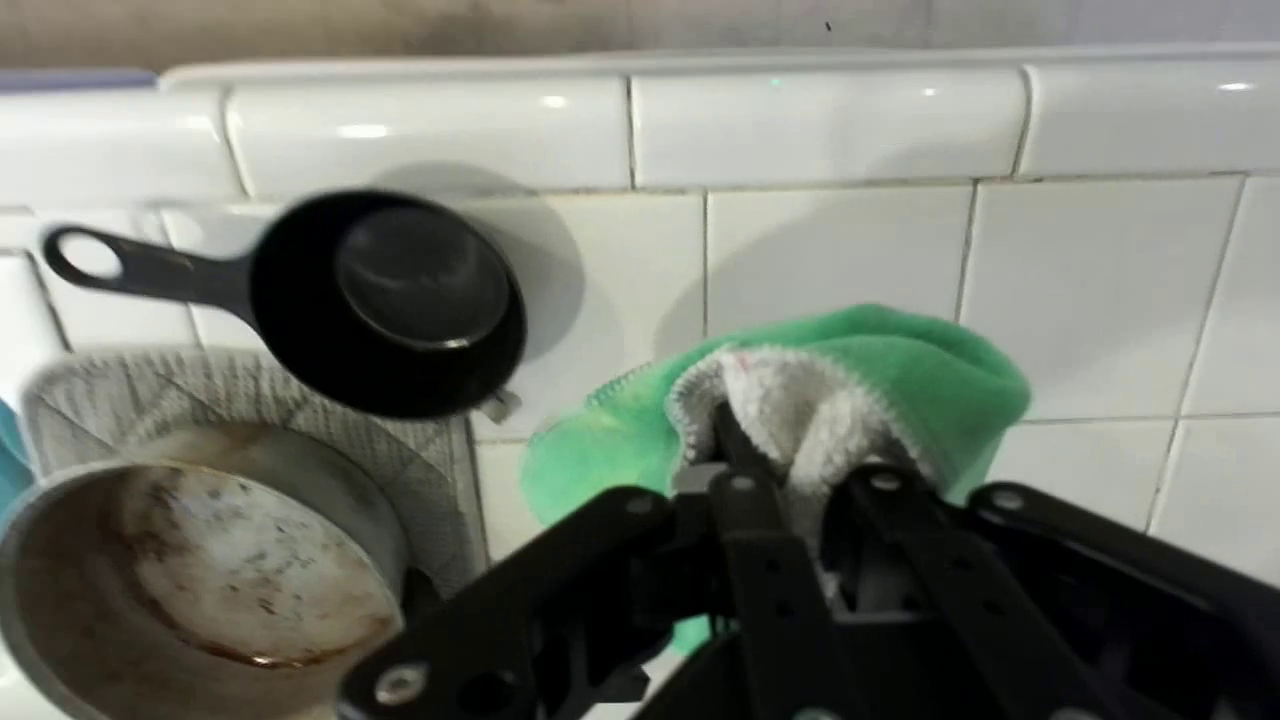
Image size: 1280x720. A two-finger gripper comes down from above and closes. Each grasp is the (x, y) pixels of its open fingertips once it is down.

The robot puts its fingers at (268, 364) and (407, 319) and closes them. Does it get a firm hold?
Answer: Yes

